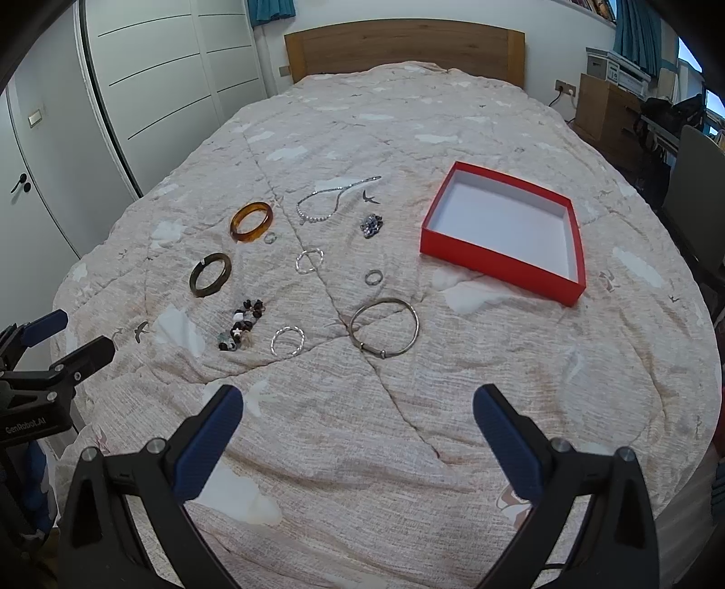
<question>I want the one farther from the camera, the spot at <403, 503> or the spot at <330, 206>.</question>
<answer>spot at <330, 206></answer>
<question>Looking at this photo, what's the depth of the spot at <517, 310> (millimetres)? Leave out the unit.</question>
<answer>259</answer>
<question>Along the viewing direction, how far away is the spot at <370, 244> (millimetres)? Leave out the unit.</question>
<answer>347</answer>
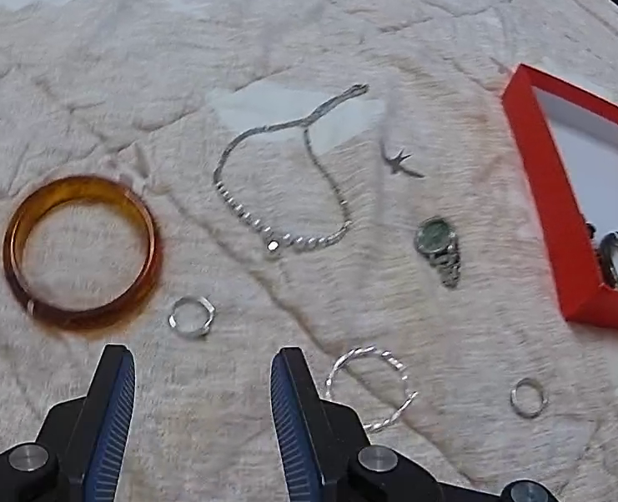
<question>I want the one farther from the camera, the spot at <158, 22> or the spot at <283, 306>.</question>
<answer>spot at <158, 22></answer>
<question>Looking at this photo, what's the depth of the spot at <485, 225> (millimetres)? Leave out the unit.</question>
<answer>302</answer>
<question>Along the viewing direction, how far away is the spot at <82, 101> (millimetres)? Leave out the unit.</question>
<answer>277</answer>
